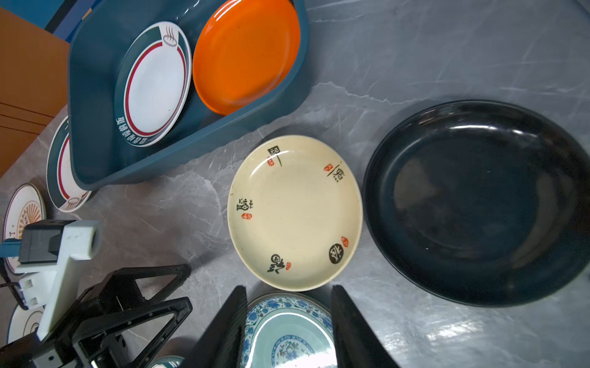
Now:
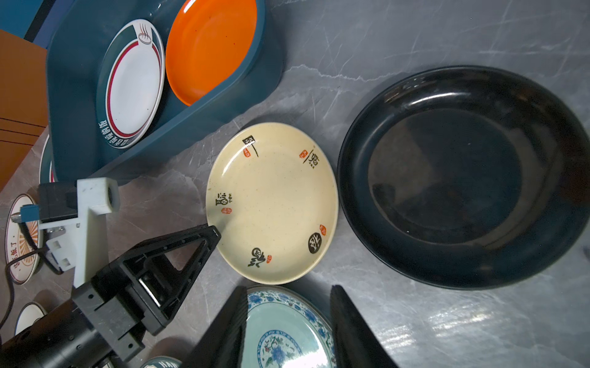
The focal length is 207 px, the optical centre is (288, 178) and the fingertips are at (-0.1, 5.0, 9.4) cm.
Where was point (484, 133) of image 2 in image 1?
[504, 163]
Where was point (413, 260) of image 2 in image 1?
[432, 275]
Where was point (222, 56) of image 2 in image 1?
[249, 66]
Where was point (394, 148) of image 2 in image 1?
[418, 170]
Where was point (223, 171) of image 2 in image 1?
[247, 178]
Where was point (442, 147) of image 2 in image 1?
[464, 173]
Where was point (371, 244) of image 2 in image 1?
[392, 258]
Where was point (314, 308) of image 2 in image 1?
[332, 315]
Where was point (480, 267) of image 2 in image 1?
[496, 287]
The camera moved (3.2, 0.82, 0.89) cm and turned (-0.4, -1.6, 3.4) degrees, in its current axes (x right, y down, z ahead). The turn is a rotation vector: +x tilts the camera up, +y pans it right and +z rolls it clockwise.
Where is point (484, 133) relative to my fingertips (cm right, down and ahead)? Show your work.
In image 1: (504, 163)
Lens distortion: small
Without the rotation = (504, 163) rotated by (0.4, 1.6, -3.4) degrees = (515, 148)
Disparity in x = 515 - 484 = 31 px
Pixels from centre = 515 - 288 = 227 px
Depth = (focal length * move right - pixels from centre * move ahead) / disparity = (207 * 3.2 - 227 * 0.89) / 31 = (662.4 - 202.03) / 31 = 460.37 / 31 = 14.9 cm
Right of the camera ~ 14.2 cm
Down from the camera ~ -3.0 cm
Offset = (right, down, depth) - fingertips = (14.2, -3.0, 14.9) - (-0.1, 5.0, 9.4) = (14.3, -8.0, 5.5) cm
Would the fingertips close on that exact spot? no
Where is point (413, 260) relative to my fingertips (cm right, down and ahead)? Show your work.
In image 1: (432, 275)
Lens distortion: small
Without the rotation = (432, 275) rotated by (0.4, 1.6, -3.4) degrees = (446, 266)
Disparity in x = 446 - 413 = 33 px
Pixels from centre = 446 - 288 = 158 px
Depth = (focal length * move right - pixels from centre * move ahead) / disparity = (207 * 3.2 - 158 * 0.89) / 33 = (662.4 - 140.62) / 33 = 521.78 / 33 = 15.8 cm
Right of the camera ~ 9.6 cm
Down from the camera ~ 5.9 cm
Offset = (right, down, depth) - fingertips = (9.6, 5.9, 15.8) - (-0.1, 5.0, 9.4) = (9.7, 0.9, 6.4) cm
Would the fingertips close on that exact spot? no
